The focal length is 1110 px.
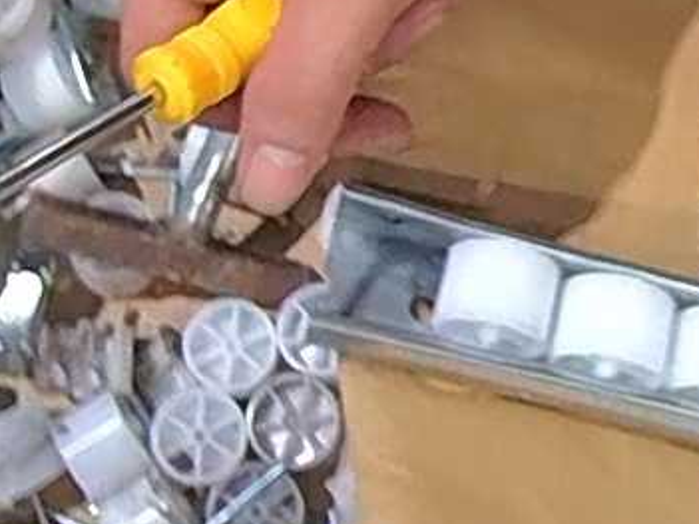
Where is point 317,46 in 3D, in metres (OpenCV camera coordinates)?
(-0.007, -0.049, 0.252)

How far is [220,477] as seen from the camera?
412 mm

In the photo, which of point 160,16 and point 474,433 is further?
point 474,433

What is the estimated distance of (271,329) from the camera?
1.397ft

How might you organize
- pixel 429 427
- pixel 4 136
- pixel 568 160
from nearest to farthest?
pixel 429 427, pixel 568 160, pixel 4 136

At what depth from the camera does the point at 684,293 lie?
0.33 meters

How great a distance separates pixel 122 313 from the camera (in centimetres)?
45.4

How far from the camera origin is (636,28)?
391 mm

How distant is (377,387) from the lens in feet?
1.15

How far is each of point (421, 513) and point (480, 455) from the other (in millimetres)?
31

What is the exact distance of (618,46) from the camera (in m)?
0.39

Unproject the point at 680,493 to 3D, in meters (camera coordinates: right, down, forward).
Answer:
(0.110, 0.077, 0.368)

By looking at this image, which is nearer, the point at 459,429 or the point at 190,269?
the point at 459,429

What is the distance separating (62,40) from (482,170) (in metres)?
0.18

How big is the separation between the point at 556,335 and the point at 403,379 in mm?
55

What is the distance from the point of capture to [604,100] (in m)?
0.39

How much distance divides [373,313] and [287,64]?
0.392ft

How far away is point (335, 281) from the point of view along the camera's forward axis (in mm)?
356

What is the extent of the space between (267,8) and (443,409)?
0.15 m

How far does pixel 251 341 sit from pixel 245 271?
0.089 ft

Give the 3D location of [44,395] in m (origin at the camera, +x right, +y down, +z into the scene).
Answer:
(-0.117, 0.051, 0.433)

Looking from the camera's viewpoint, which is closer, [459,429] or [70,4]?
[459,429]

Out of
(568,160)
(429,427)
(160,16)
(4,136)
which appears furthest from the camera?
(4,136)
